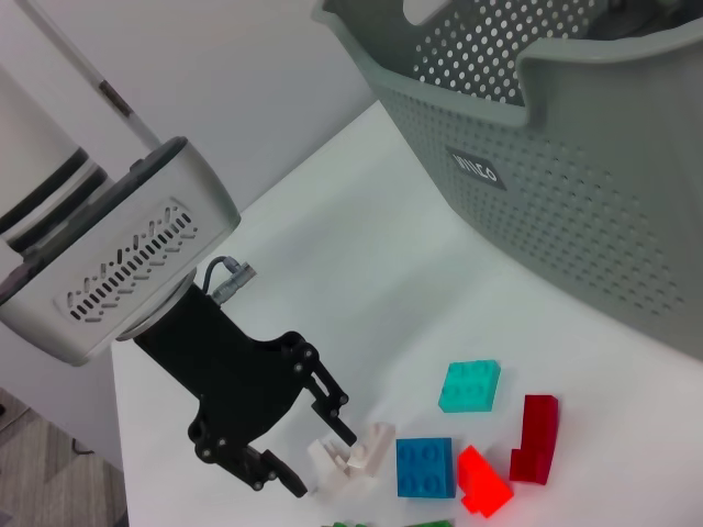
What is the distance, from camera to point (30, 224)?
0.928 ft

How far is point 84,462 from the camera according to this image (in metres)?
2.134

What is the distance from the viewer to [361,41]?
0.495 m

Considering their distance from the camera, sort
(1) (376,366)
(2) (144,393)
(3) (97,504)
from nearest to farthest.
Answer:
(1) (376,366) → (2) (144,393) → (3) (97,504)

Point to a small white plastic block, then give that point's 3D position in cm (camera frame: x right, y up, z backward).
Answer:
[353, 461], at (-0.3, -12.1, -41.6)

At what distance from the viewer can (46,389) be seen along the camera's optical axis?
90.0 centimetres

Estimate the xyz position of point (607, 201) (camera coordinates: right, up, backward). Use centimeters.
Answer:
(10.2, 2.7, -27.4)

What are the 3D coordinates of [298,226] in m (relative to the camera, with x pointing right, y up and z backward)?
(-0.062, 0.043, -0.695)

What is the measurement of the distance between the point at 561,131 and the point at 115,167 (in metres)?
0.616

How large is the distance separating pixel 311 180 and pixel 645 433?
0.509 metres

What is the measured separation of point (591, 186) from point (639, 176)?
0.033 metres

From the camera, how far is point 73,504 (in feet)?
6.565

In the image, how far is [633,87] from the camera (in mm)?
208

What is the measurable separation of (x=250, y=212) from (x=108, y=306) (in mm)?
520

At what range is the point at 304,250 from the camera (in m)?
0.649

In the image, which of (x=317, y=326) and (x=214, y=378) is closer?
(x=214, y=378)

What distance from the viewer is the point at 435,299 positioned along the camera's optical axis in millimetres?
482
